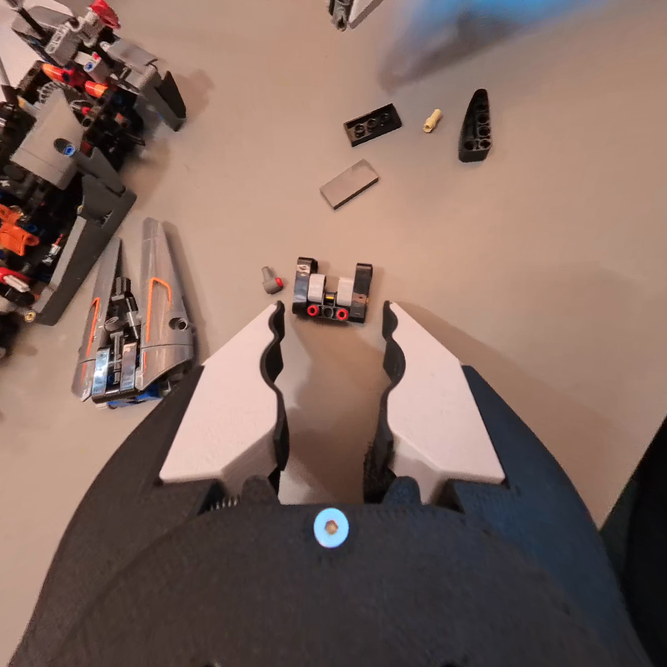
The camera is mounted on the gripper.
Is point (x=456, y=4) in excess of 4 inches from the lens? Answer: Yes.
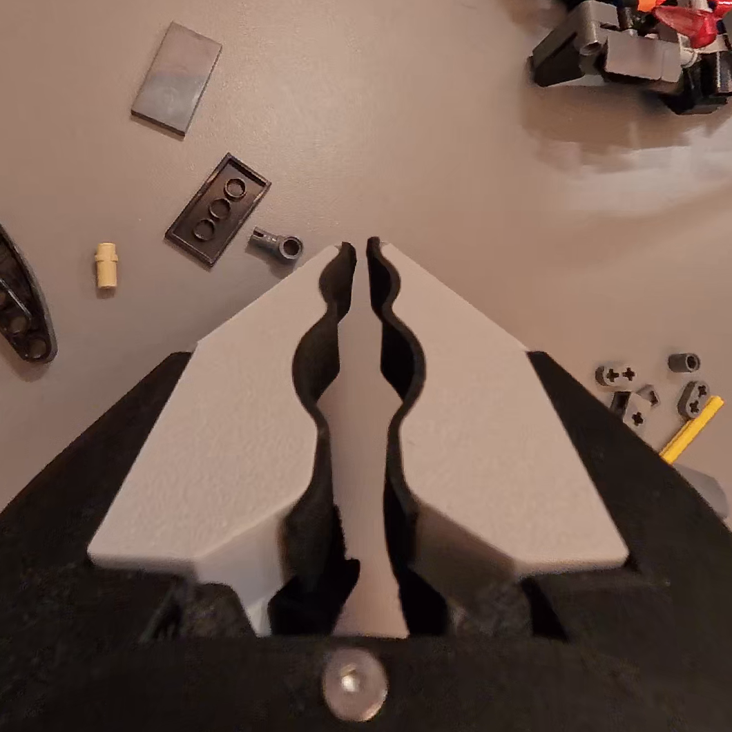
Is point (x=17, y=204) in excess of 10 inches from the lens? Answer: No.
